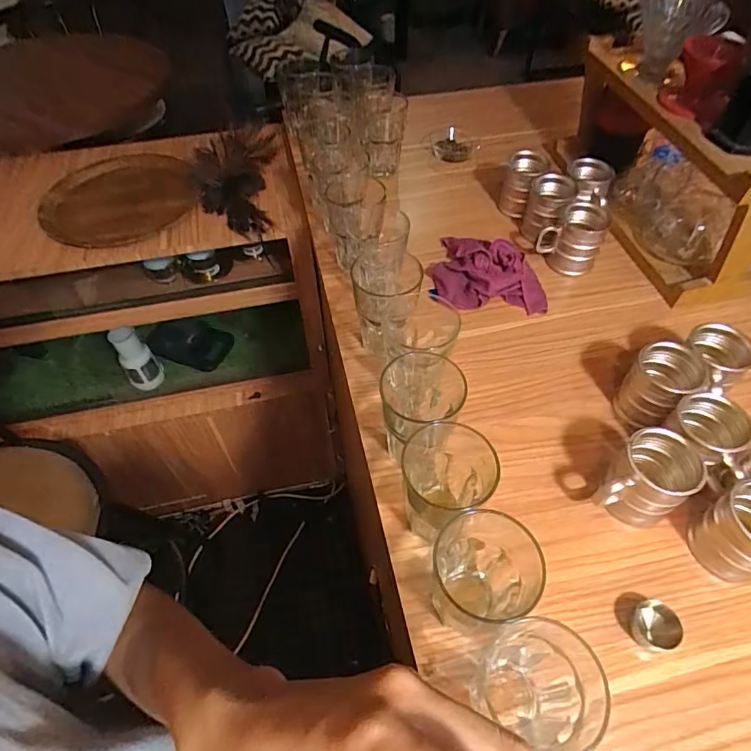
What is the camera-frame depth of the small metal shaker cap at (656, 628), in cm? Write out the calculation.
Edge pixels: (629, 626), (682, 626)
Physical size across the line of sight ≈ 5.0 cm
Size in pixels = 682 - 629 = 53 px
Focal length ≈ 500 px
Distance from the camera = focal length · physical size / size in pixels = 500 · 5.0 / 53 = 47.2 cm
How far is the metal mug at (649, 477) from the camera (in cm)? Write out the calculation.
Edge pixels: (684, 438), (620, 521)
Physical size across the line of sight ≈ 11.0 cm
Size in pixels = √((684 - 620)² + (521 - 438)²) = 105 px
Distance from the camera = focal length · physical size / size in pixels = 500 · 11.0 / 105 = 52.4 cm
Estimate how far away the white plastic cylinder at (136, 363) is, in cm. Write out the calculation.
Edge pixels: (119, 327), (155, 389)
Physical size across the line of sight ≈ 17.1 cm
Size in pixels = √((155 - 119)² + (389 - 327)²) = 72 px
Distance from the camera = focal length · physical size / size in pixels = 500 · 17.1 / 72 = 118.8 cm
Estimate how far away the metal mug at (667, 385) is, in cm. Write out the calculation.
Edge pixels: (615, 415), (697, 352)
Physical size across the line of sight ≈ 12.4 cm
Size in pixels = √((697 - 615)² + (415 - 352)²) = 103 px
Distance from the camera = focal length · physical size / size in pixels = 500 · 12.4 / 103 = 60.2 cm
